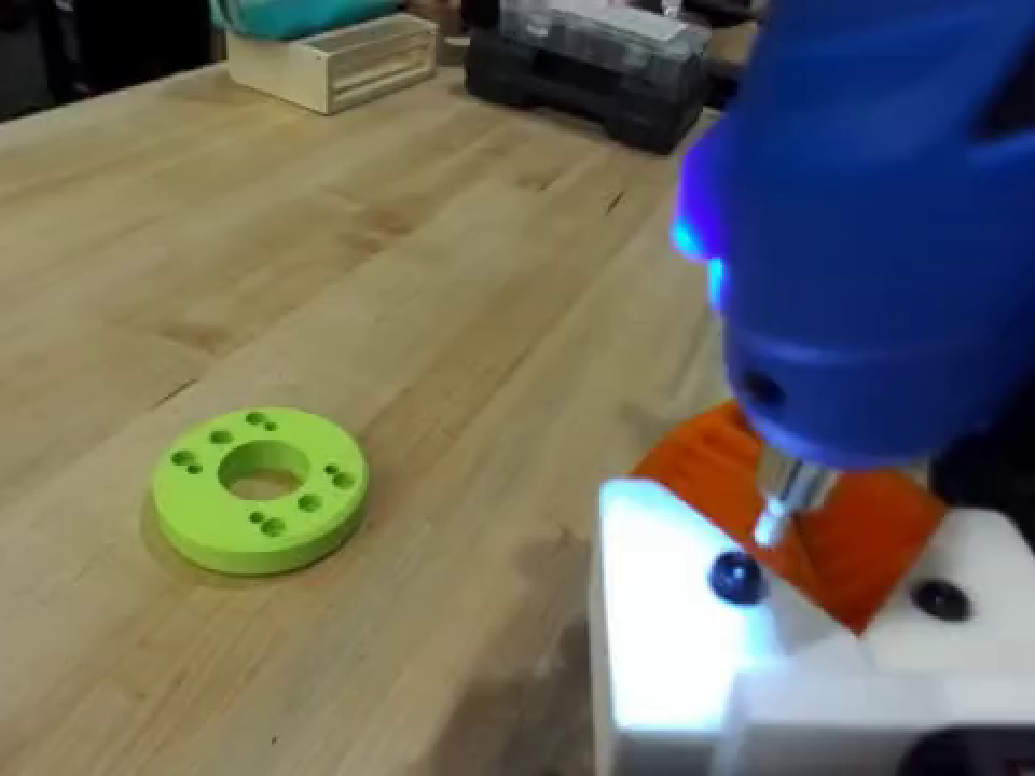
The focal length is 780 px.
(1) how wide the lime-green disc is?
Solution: 8.5 cm
